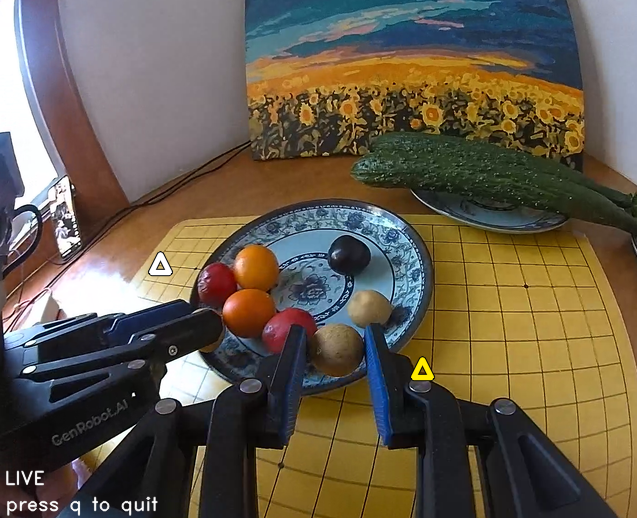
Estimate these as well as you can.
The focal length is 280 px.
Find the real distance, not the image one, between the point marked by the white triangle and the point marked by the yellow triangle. 10.9 in
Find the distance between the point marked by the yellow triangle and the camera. 5.7 in
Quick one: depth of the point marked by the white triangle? 11.0 in
